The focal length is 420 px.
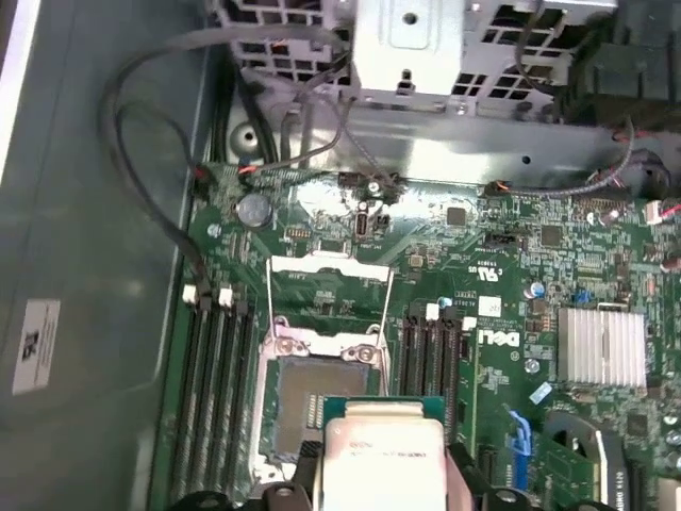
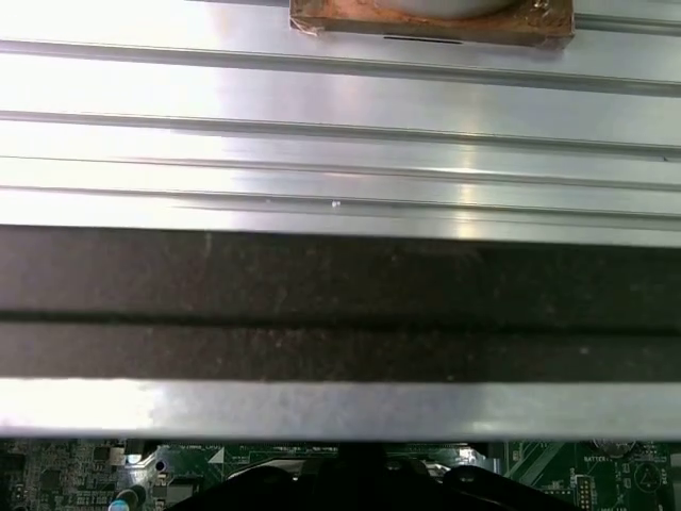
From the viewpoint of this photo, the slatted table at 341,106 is 228 millimetres away.
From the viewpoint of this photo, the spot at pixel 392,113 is 229 millimetres away.
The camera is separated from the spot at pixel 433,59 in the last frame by 233 millimetres.
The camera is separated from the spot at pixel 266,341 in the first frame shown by 243 millimetres.
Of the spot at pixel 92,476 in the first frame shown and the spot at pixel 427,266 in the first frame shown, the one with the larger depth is the spot at pixel 427,266 in the first frame shown.
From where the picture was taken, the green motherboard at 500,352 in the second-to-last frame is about 246 millimetres away.
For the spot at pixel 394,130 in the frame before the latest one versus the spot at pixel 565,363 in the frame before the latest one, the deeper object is the spot at pixel 394,130 in the frame before the latest one.
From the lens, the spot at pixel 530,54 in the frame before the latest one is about 230 millimetres away.
